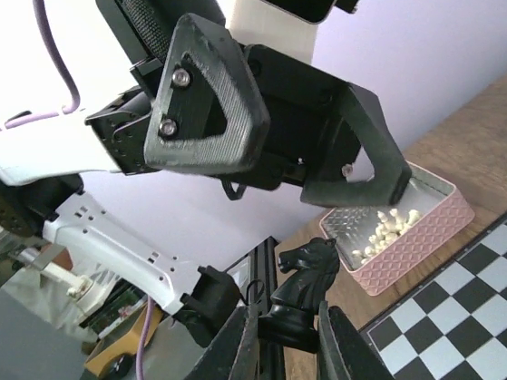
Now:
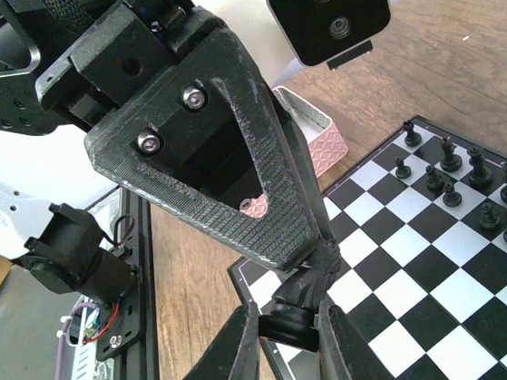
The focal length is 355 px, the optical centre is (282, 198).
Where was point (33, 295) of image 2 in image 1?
[175, 350]
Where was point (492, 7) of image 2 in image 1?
out of view
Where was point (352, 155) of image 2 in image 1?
[480, 220]
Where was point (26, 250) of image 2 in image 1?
[181, 304]
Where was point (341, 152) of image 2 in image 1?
[467, 217]
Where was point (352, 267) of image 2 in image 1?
[494, 336]
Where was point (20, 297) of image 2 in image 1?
[165, 351]
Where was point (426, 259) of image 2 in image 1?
out of view
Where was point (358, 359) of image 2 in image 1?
on the gripper
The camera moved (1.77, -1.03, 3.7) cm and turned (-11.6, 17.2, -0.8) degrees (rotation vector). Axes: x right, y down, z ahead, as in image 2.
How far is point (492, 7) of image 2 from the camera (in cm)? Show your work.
Match in image 1: out of view, so can't triangulate
Estimated depth ≈ 49.0 cm
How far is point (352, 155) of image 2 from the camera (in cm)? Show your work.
Match in image 1: (480, 220)
Lens distortion: small
Without the rotation = (480, 220) rotated by (11.6, -17.2, 0.8) degrees = (358, 151)
Shift in x = 358 - 352 = 6 px, too small to triangulate
Estimated depth ≈ 44.3 cm
